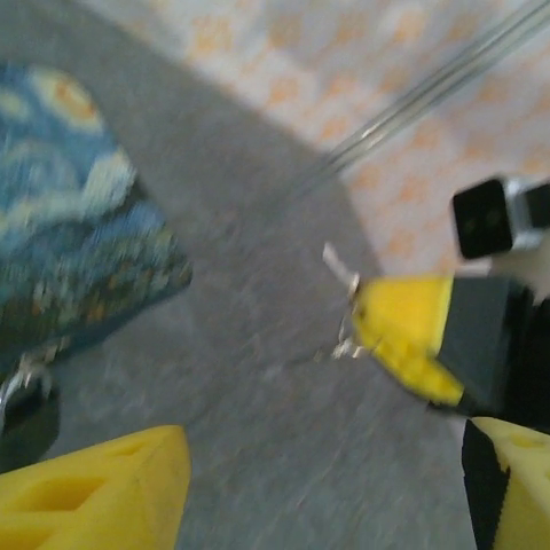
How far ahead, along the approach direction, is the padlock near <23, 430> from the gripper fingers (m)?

I'd say 0.068 m.

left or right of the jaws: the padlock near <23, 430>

Looks like left.

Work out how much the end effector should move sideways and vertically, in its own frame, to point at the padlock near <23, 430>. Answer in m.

Move the gripper 0.127 m left and 0.066 m down.

